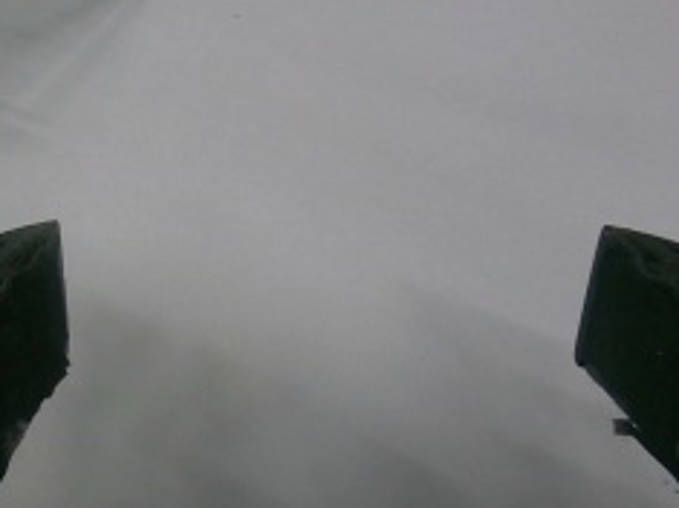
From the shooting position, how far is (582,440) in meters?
0.139

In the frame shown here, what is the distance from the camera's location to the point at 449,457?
0.130 meters

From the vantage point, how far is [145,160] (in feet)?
0.546

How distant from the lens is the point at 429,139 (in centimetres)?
19.2

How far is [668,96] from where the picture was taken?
0.752 feet

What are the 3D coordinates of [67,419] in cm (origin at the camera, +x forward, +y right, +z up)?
(11.9, -5.4, -3.3)

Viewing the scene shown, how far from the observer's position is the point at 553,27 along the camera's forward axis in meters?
0.248

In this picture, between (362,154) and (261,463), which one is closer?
(261,463)

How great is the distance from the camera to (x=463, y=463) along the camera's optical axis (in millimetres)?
131

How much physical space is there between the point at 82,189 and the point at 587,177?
144mm

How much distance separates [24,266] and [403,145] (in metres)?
0.132

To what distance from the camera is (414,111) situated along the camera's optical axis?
0.200 metres

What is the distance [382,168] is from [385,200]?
0.012 m

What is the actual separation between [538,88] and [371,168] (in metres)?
0.077

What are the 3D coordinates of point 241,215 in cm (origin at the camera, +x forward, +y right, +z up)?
(16.0, -2.6, 1.0)

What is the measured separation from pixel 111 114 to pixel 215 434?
0.333 ft

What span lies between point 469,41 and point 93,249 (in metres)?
0.156

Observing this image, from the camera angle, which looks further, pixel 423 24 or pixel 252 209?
pixel 423 24

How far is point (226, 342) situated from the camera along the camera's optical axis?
13.7cm

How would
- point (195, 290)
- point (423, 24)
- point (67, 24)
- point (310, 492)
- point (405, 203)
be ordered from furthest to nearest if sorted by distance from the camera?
point (423, 24) > point (67, 24) > point (405, 203) > point (195, 290) > point (310, 492)

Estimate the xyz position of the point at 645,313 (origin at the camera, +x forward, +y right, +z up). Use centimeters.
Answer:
(8.7, 3.9, -0.8)

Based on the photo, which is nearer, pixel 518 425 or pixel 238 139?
pixel 518 425

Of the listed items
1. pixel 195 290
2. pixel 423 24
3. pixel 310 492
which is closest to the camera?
pixel 310 492
